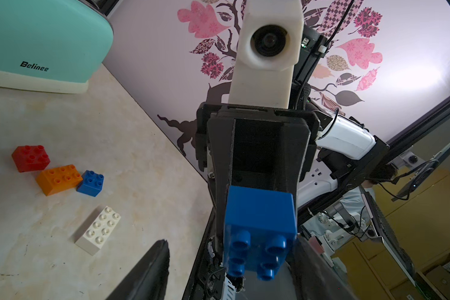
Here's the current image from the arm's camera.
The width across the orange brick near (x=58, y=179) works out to 0.03 meters.
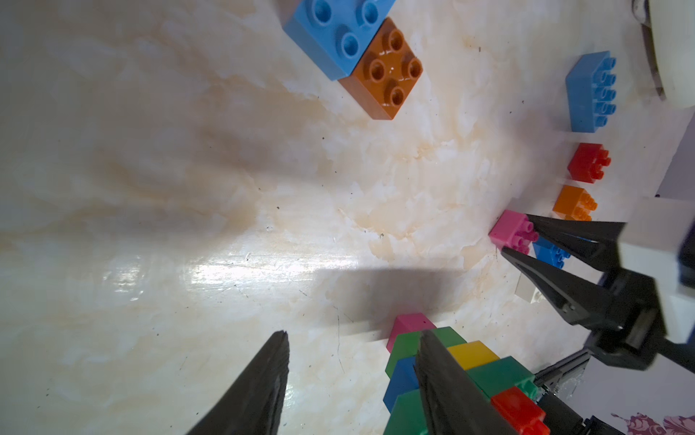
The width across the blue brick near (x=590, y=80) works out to 0.04 meters.
